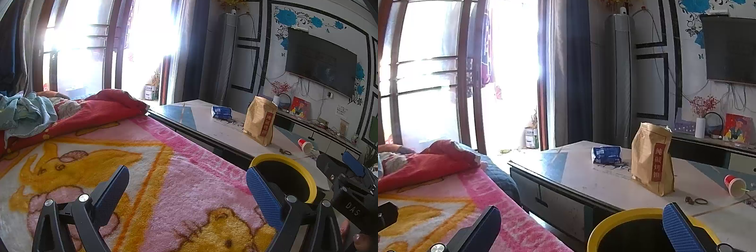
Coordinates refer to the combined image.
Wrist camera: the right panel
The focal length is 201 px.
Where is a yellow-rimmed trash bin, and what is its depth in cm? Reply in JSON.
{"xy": [612, 230], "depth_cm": 41.9}
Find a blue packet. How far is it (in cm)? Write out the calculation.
Position in the image: (607, 154)
Edge pixels: (592, 155), (620, 155)
Apparent span = 620 - 592 = 28 px
Physical span ≈ 15.2 cm
Depth = focal length × physical span / apparent span = 201 × 15.2 / 28 = 109.1 cm
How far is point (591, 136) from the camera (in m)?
2.27
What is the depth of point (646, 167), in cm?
72.7
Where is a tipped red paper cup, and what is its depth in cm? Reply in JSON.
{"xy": [735, 184], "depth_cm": 60.7}
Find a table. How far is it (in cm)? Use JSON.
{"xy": [735, 226], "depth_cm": 44.8}
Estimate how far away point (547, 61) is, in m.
1.88
